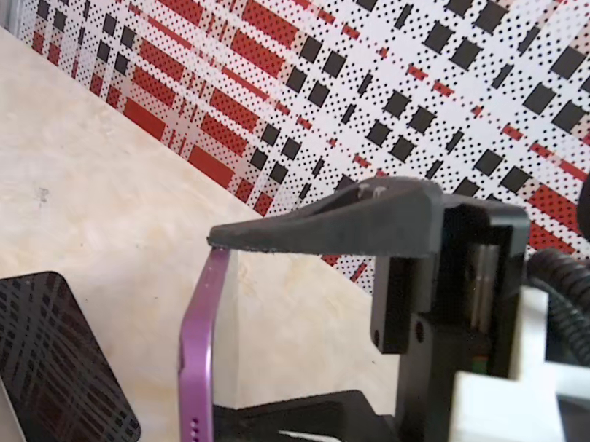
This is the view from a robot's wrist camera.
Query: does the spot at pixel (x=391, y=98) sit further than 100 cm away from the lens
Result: nope
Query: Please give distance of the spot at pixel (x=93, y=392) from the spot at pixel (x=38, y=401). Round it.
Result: 4 cm
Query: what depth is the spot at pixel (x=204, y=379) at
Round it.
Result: 10 cm
